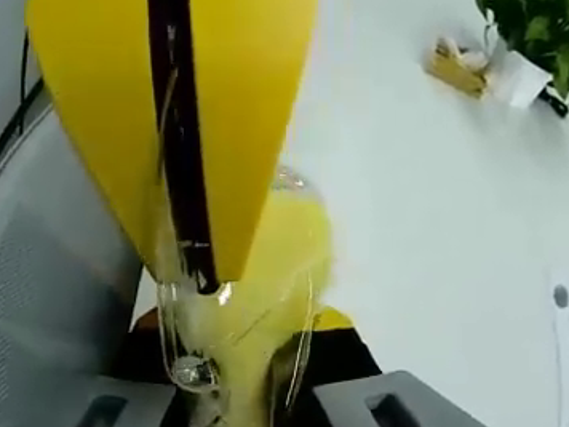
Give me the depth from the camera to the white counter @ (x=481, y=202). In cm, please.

47.2

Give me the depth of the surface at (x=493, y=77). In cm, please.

58.4

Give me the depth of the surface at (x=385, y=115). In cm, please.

54.5

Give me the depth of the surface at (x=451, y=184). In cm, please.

48.3

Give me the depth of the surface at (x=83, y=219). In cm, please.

32.9

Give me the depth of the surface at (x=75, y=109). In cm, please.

5.7

